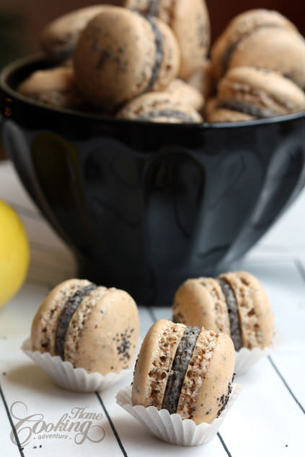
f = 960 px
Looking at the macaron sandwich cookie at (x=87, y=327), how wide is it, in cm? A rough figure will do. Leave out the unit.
4
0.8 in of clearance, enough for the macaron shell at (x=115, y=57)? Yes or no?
no
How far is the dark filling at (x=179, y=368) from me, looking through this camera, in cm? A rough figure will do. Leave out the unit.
34
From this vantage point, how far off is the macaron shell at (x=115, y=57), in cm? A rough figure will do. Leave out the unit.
41
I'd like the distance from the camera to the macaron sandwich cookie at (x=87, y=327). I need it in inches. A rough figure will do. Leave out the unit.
14
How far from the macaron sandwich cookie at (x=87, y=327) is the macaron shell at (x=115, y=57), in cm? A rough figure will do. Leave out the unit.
12
